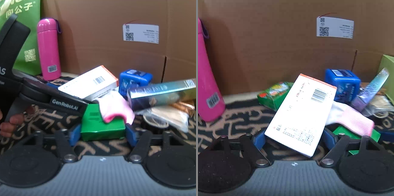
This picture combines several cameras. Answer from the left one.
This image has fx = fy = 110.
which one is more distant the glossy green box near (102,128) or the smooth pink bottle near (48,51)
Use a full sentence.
As for the glossy green box near (102,128) and the smooth pink bottle near (48,51), the farther away is the smooth pink bottle.
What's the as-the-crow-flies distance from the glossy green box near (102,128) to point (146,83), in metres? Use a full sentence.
From the glossy green box near (102,128) to point (146,83) it is 0.103 metres.
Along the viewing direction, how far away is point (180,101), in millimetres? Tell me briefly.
From the lens, point (180,101) is about 154 millimetres away.
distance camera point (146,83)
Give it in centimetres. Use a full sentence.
From where the picture was taken, point (146,83) is about 16.9 centimetres away.
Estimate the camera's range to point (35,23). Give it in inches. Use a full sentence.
The estimated depth of point (35,23) from the camera is 12.7 inches.
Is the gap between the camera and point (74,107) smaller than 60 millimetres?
No
